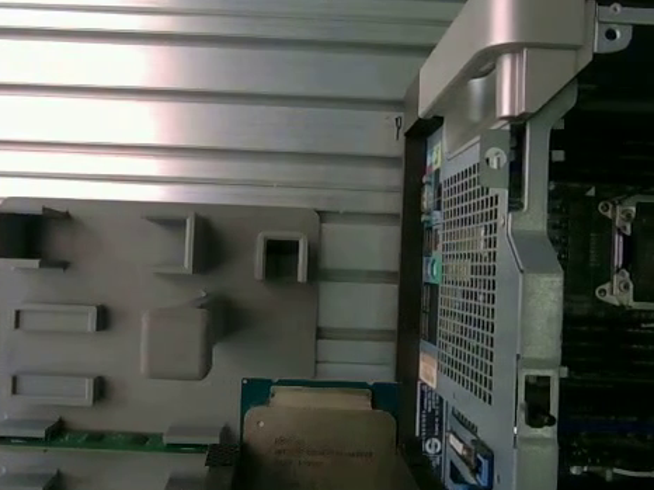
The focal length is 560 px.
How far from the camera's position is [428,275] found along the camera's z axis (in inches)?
14.10

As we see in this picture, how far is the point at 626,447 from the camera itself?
33.4 centimetres

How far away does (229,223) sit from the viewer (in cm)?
37.5

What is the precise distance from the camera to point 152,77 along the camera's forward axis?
0.381m

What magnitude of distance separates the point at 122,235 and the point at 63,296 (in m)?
0.057

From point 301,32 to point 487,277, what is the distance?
0.754ft

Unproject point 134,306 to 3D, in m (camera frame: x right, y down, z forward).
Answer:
(-0.130, 0.042, 0.366)

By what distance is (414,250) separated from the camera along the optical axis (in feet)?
1.217

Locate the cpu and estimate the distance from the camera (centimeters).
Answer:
(319, 478), 15.3 centimeters

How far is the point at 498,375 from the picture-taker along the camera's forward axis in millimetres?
237

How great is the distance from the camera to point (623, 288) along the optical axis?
1.232 ft

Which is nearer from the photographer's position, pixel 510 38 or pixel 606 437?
pixel 510 38

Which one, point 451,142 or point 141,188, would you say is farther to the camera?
point 141,188

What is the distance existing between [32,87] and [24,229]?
10.2cm

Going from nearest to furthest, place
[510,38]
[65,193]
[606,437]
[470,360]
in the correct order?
[510,38] → [470,360] → [606,437] → [65,193]

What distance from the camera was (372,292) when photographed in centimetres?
38.7

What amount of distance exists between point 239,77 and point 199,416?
0.766ft

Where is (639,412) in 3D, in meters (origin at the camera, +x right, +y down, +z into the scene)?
(0.204, 0.109, 0.377)
